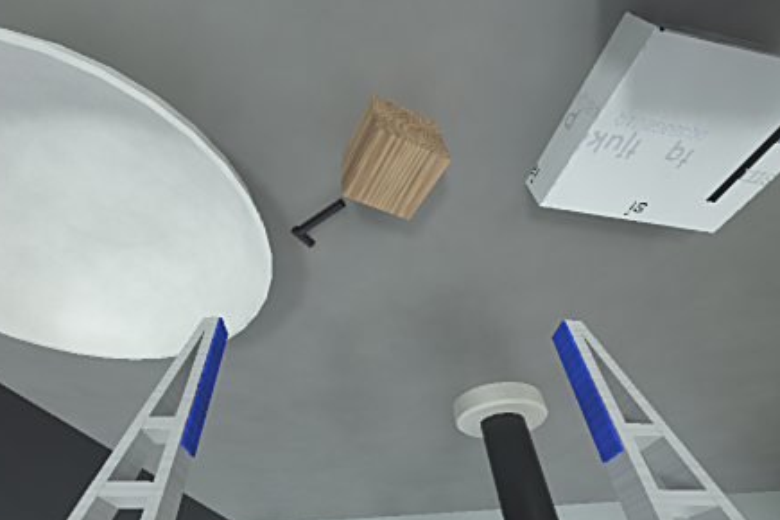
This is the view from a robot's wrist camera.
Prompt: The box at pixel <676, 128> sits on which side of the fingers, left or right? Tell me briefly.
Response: Right.

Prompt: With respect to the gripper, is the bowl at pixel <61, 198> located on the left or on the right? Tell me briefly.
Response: My answer: left.

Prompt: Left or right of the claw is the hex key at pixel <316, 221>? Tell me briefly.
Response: Left for the hex key at pixel <316, 221>.

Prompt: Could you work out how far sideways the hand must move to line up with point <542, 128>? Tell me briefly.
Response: About 8 cm to the right, I think.

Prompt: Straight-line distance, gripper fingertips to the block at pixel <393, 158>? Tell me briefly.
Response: Approximately 9 cm.

